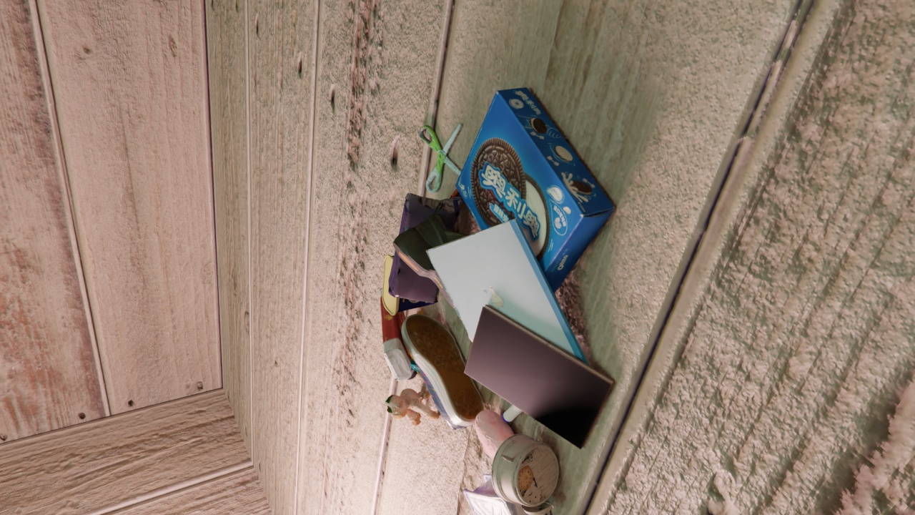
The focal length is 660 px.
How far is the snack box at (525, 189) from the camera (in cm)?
92.5
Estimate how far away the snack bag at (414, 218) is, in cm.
112.9
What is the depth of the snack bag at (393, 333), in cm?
129.2
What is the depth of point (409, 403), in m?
1.308
